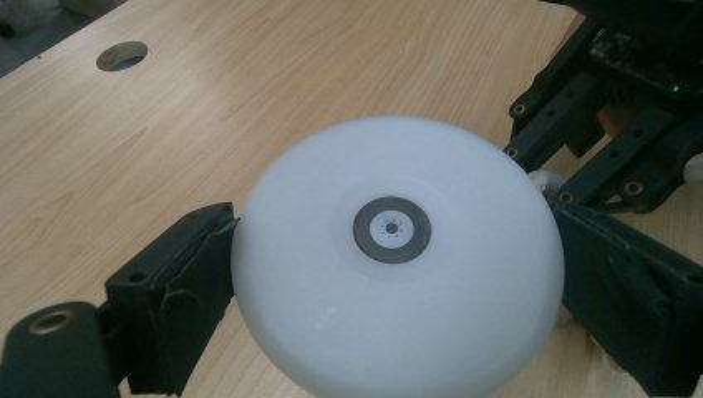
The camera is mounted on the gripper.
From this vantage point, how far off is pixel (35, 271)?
8.9 inches
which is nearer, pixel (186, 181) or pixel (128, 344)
Pixel (128, 344)
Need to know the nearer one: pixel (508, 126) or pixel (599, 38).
Pixel (599, 38)
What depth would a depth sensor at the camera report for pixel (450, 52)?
12.8 inches
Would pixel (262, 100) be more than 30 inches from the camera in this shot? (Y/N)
N
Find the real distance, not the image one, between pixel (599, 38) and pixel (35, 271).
13.0 inches
